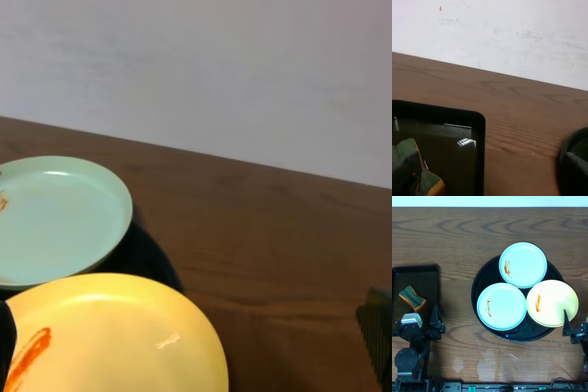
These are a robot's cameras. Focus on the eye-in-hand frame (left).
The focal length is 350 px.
Relative to the camera, the yellow plate @ (127, 338) sits at a depth of 261 mm.
Pointing the TCP at the yellow plate @ (127, 338) means moving it in the image down.
The sideways correction needed to align the end effector with the yellow plate @ (127, 338) is 38 mm left.
